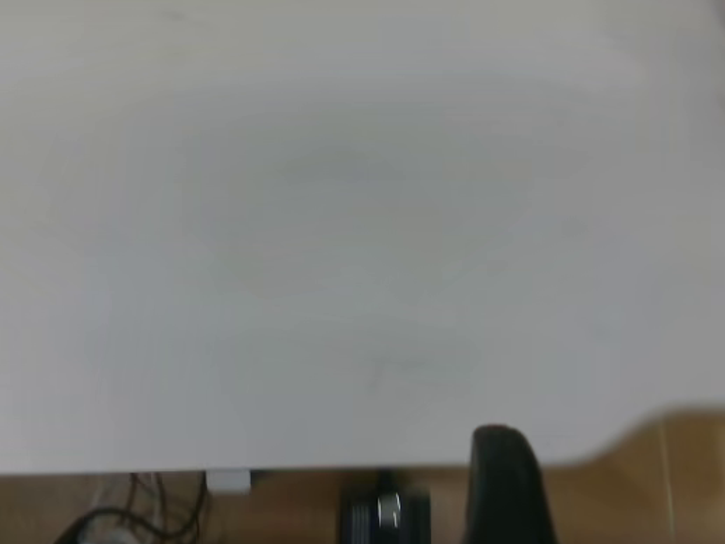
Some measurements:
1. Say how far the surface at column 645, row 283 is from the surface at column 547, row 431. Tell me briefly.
Just about 8.7 cm.
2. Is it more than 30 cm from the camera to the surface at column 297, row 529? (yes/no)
yes
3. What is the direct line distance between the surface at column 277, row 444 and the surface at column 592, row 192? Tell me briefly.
That's roughly 19.8 cm.
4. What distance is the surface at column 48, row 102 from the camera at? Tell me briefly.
Close to 44.1 cm.
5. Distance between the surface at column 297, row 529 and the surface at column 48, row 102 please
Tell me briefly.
About 25.5 cm apart.
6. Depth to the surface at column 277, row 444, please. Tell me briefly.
40.2 cm.
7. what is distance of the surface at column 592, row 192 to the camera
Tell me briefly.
42.8 cm or so.
